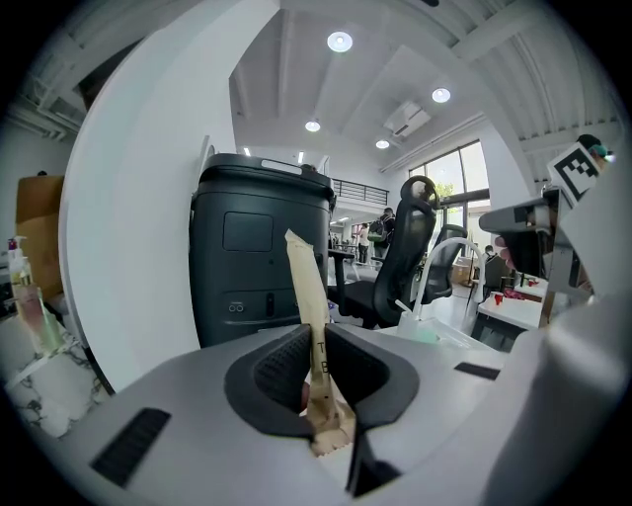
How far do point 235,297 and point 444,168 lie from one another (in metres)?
6.395

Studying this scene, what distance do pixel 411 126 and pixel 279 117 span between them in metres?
4.436

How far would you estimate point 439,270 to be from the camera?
3.375 feet

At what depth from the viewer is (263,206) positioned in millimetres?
452

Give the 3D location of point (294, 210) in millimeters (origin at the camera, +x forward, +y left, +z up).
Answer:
(507, 75, 146)

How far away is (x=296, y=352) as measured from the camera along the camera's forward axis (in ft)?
0.285

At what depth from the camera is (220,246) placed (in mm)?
406

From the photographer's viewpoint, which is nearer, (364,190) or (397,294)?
(397,294)

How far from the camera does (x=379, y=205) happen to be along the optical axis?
20.441 ft

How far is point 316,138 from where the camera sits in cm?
474.9

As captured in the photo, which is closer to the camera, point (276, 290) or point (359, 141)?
point (276, 290)

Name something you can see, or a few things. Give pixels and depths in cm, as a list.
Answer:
- long tan paper packet (307, 287): 11.6 cm

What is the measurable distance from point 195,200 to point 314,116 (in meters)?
5.769

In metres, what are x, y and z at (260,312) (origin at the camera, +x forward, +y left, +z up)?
(0.473, 0.192, -0.207)

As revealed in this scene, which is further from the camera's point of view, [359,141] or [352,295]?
[359,141]

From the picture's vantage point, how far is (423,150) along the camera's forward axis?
383.7 cm

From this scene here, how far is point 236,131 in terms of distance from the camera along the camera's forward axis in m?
4.012

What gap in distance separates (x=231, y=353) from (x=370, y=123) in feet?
20.426
